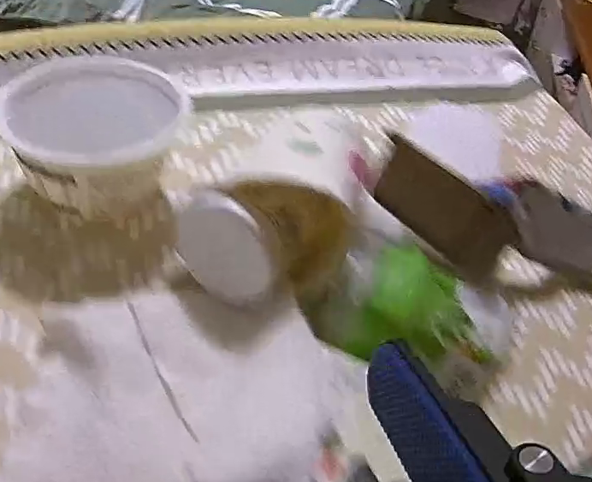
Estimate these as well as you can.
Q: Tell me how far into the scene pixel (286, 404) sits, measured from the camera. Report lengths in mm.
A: 162mm.
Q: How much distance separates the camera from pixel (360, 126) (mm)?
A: 359mm.
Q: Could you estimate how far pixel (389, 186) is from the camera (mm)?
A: 216mm.
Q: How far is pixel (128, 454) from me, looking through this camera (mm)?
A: 175mm.
